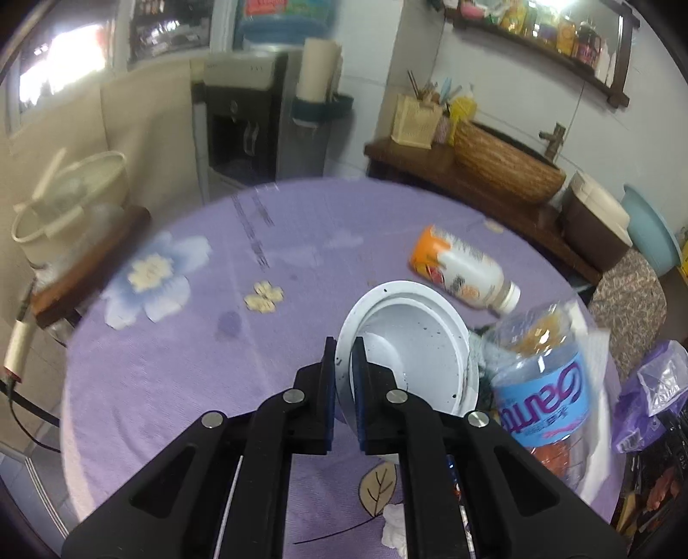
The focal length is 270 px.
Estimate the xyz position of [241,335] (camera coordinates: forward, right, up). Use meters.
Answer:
(0.232, -0.096, -0.053)

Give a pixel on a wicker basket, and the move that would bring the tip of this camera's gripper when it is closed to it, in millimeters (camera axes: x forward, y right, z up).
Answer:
(508, 172), offset (414, 423, 308)

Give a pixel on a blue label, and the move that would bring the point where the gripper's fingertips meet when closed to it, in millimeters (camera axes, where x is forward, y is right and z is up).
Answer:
[542,387], offset (-18, 117, -29)

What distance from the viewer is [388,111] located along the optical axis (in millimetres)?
693

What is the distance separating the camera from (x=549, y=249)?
53.9 cm

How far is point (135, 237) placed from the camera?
29.0 centimetres

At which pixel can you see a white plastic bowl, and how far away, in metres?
(413, 348), 0.154 metres

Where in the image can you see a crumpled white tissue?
[394,531]

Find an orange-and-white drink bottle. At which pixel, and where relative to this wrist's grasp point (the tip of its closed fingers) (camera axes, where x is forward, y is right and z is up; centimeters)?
[460, 269], offset (14.4, 13.0, 4.5)

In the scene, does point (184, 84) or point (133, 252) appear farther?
point (184, 84)

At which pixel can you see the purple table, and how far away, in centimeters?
(215, 344), 21.9 centimeters

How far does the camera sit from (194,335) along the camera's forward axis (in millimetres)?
220

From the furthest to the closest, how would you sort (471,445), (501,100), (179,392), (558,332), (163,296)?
(501,100), (163,296), (179,392), (558,332), (471,445)

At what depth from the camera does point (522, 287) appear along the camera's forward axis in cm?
34.8

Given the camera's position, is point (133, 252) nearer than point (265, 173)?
Yes

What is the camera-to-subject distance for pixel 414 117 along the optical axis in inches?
27.21

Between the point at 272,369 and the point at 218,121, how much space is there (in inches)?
30.86

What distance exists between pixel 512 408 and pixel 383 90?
2.615 feet

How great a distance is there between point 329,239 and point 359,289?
8.8 centimetres

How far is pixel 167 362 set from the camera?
195 mm

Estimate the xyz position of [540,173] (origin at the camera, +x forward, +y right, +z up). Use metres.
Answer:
(0.499, 0.506, 0.271)

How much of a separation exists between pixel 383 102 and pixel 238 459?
837 mm

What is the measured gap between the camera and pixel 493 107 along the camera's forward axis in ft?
2.440
